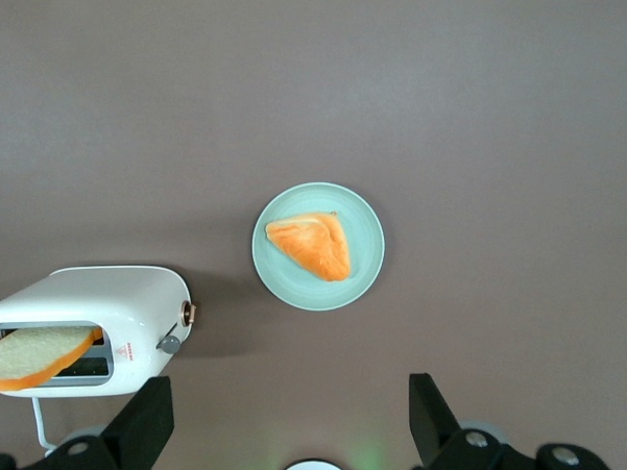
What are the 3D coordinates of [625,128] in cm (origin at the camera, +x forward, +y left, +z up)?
(59.4, -47.2, 16.1)

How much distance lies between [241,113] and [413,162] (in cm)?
26.6

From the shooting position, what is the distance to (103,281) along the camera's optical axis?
563 millimetres

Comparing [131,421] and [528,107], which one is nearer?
[131,421]

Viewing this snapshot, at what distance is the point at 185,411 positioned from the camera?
69.1 centimetres

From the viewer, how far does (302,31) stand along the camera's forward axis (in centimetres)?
56.8

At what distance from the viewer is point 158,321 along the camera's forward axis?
0.52 meters

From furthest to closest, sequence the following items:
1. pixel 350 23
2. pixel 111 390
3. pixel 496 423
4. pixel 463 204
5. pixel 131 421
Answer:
pixel 496 423
pixel 463 204
pixel 350 23
pixel 111 390
pixel 131 421

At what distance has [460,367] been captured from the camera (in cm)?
67.4

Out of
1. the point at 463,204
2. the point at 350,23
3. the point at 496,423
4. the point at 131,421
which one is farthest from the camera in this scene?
the point at 496,423

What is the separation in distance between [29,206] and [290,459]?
1.969ft

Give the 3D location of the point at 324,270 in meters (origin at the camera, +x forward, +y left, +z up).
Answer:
(0.600, -0.017, -0.053)

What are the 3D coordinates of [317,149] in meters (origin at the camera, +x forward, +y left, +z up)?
(0.601, -0.007, 0.128)

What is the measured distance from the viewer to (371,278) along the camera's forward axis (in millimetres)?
626

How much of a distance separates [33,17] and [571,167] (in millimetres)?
815

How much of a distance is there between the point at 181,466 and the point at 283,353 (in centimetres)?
28.7

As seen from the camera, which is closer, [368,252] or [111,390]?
[111,390]

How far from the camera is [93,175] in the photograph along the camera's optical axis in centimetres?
61.0

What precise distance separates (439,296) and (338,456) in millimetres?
341

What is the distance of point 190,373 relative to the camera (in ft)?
2.22

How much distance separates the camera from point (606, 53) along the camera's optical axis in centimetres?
57.3

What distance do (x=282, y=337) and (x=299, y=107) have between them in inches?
14.33

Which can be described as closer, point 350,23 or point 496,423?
point 350,23
